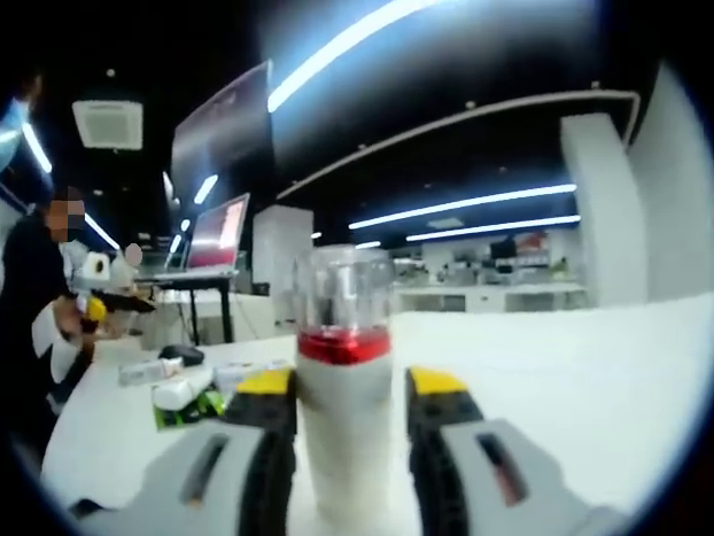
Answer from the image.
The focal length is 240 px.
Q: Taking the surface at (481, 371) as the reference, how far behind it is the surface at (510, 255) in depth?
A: by 3.94 m
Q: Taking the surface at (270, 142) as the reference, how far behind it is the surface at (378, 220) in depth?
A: by 4.65 m
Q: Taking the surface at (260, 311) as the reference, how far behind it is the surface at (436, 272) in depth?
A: by 3.24 m
